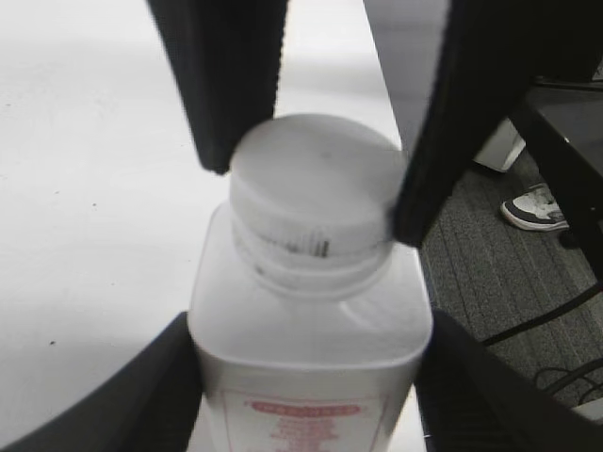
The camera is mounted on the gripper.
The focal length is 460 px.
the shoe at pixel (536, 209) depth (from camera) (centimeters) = 121.5
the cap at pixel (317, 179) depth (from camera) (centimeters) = 9.5
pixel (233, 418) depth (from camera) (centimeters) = 11.6
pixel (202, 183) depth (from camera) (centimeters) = 27.1
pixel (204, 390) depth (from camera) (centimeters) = 11.7
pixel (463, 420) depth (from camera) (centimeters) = 9.1
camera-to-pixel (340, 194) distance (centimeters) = 9.3
